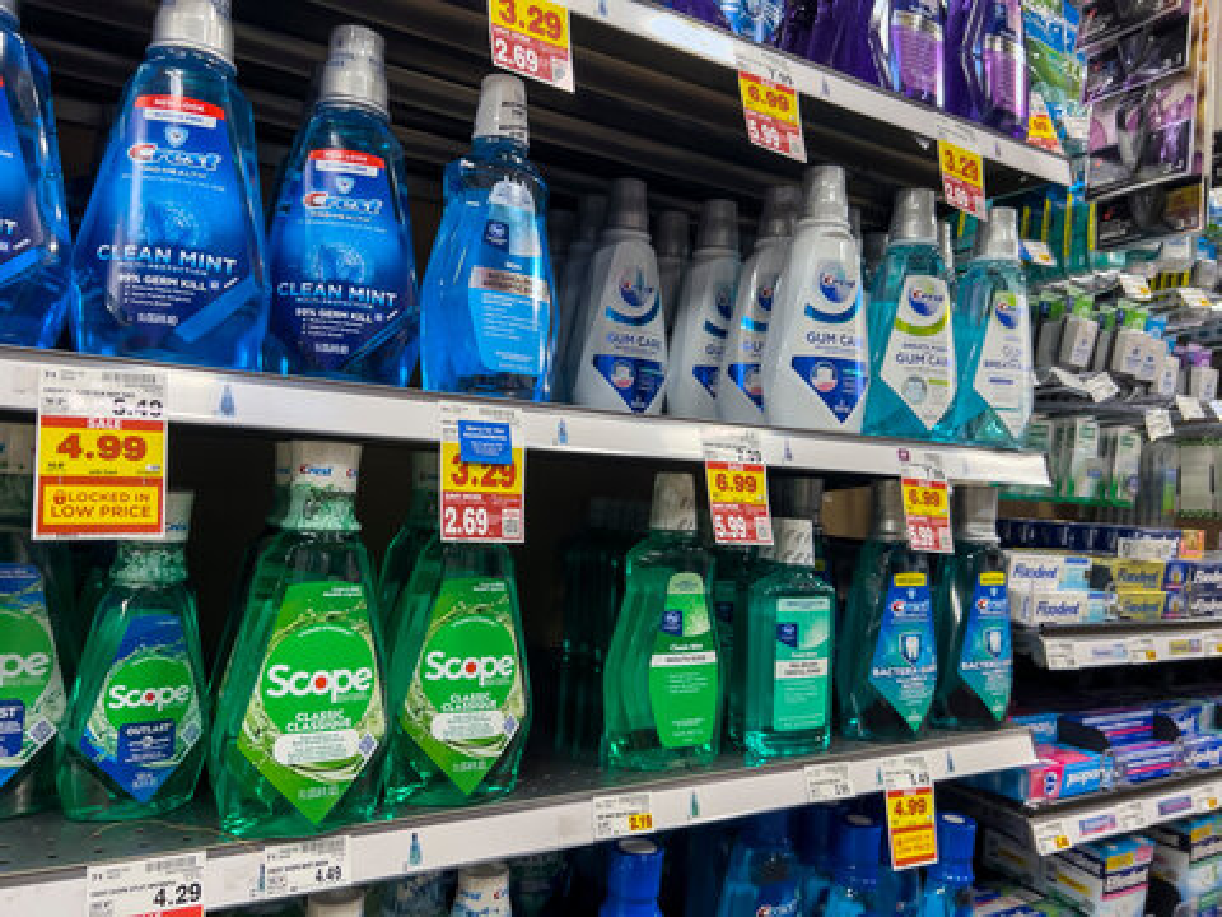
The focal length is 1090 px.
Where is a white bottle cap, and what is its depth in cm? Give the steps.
Location: (355, 70)
Opposite edges: (350, 26), (360, 103)
Span in the image = √((360 − 350)² + (103 − 26)²) = 78 px
Real span ≈ 5.6 cm
Distance from the camera = focal length × real span / span in the image = 1090 × 5.6 / 78 = 78.3 cm
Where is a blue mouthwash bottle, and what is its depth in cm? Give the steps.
Location: (344, 233)
Opposite edges: (339, 375), (352, 26)
Span in the image = √((352 − 339)² + (375 − 26)²) = 349 px
Real span ≈ 25.0 cm
Distance from the camera = focal length × real span / span in the image = 1090 × 25.0 / 349 = 78.1 cm
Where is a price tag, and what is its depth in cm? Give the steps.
Location: (100, 454)
Opposite edges: (95, 536), (105, 370)
Span in the image = √((105 − 95)² + (536 − 370)²) = 166 px
Real span ≈ 9.9 cm
Distance from the camera = focal length × real span / span in the image = 1090 × 9.9 / 166 = 65.0 cm
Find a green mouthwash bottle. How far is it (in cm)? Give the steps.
Location: (306, 671)
Opposite edges: (286, 834), (332, 447)
Span in the image = √((332 − 286)² + (834 − 447)²) = 390 px
Real span ≈ 26.4 cm
Distance from the camera = focal length × real span / span in the image = 1090 × 26.4 / 390 = 73.8 cm
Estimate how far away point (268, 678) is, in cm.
72.6
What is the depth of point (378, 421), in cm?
73.2
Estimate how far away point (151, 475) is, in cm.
66.4
